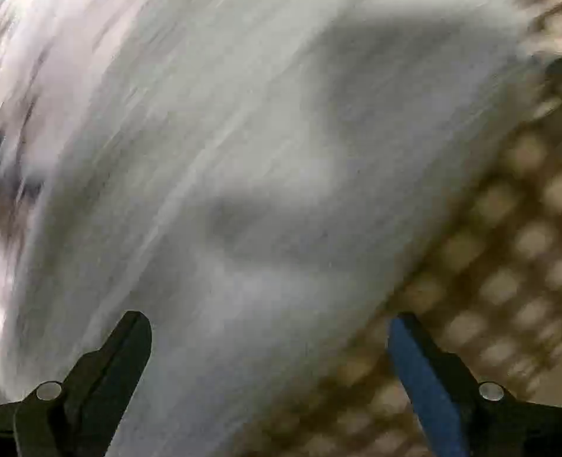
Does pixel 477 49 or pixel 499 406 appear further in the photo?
pixel 477 49

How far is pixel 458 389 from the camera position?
70mm

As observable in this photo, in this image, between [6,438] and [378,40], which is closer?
[6,438]

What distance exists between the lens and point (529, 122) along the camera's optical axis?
97 mm

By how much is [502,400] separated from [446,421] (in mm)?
14

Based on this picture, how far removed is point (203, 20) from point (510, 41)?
11.6 cm

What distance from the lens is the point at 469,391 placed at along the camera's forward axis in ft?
0.23

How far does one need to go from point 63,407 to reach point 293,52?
12.6 centimetres

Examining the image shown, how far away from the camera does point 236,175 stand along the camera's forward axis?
0.13 meters

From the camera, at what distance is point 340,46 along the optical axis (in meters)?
0.11

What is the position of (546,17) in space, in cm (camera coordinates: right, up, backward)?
(9.7, 7.4, -8.7)

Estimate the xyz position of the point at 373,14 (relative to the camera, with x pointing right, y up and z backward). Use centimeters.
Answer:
(3.3, 7.4, -10.7)

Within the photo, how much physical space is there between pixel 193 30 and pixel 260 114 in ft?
0.16

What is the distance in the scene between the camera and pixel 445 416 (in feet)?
0.22

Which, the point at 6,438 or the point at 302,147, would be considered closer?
the point at 6,438

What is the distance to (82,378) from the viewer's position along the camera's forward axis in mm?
71

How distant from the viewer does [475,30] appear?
0.10m

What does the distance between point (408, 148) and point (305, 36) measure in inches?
2.08

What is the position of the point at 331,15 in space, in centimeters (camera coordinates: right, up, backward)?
(1.8, 7.5, -11.1)

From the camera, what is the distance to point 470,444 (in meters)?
0.06

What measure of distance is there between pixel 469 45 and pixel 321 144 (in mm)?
63
